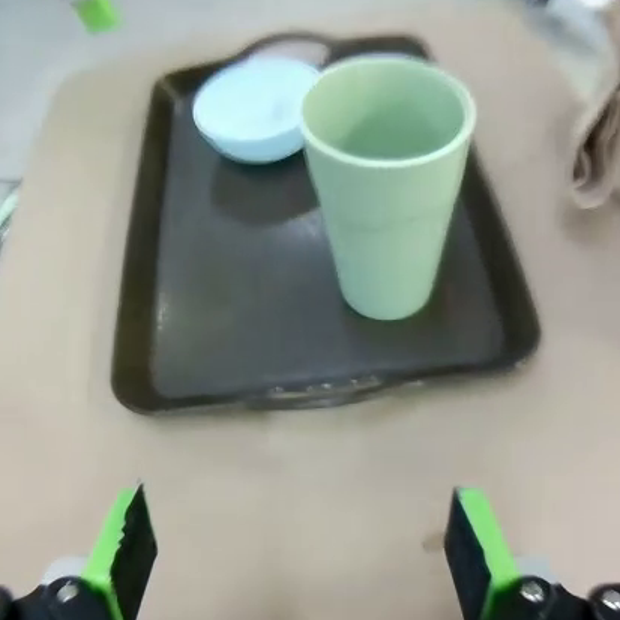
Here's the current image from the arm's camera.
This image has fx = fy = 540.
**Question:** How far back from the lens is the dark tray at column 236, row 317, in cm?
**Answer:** Approx. 38.7 centimetres

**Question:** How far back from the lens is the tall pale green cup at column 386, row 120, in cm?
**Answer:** Approx. 28.9 centimetres

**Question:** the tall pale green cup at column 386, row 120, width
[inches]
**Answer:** Approx. 2.9 inches

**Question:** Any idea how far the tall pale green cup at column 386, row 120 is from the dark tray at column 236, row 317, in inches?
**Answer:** Approx. 6.8 inches

